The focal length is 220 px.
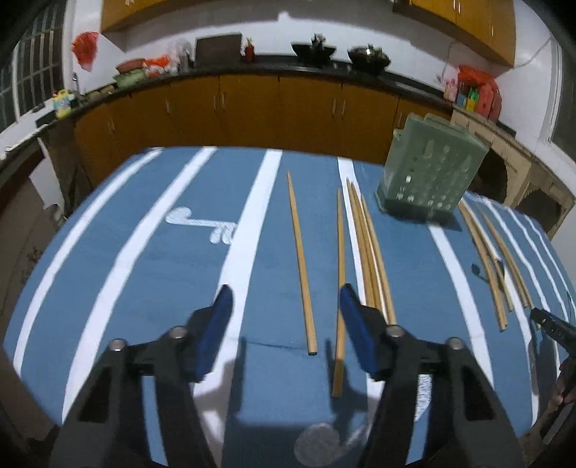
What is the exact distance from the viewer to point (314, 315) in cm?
17.9

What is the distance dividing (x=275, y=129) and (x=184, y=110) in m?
0.657

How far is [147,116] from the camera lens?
1238 mm

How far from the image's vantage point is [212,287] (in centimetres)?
19.1

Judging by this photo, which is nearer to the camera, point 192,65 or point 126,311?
point 126,311

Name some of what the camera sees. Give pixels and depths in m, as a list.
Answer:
- blue striped cloth (151, 274): 0.191 m

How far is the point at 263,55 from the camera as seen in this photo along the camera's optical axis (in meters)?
1.342

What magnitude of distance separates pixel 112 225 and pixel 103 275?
87 mm

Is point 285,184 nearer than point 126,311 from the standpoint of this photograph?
No

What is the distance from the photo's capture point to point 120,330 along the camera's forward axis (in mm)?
143

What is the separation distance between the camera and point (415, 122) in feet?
0.622

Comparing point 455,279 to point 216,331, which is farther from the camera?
point 455,279

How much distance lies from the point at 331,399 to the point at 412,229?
237mm

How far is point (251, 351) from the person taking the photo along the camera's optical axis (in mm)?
152

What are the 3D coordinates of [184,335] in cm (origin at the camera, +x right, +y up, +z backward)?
(-3.9, -3.8, -7.1)

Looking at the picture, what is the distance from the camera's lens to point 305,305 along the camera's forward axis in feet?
0.601

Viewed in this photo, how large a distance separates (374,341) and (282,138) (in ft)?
4.775

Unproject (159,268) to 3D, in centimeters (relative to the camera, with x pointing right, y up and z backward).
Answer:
(-13.1, -3.5, -19.7)
